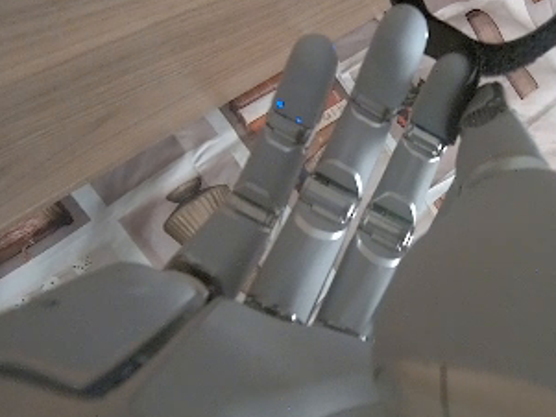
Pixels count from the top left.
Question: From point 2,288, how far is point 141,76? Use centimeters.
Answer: ~22.0 centimeters

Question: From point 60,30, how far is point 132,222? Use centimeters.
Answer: ~21.5 centimeters

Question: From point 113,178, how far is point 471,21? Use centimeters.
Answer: ~55.5 centimeters

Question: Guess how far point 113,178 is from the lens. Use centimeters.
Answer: ~47.2 centimeters

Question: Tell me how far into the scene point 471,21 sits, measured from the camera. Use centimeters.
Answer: ~62.4 centimeters

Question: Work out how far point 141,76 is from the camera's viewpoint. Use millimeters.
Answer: ~363 millimeters

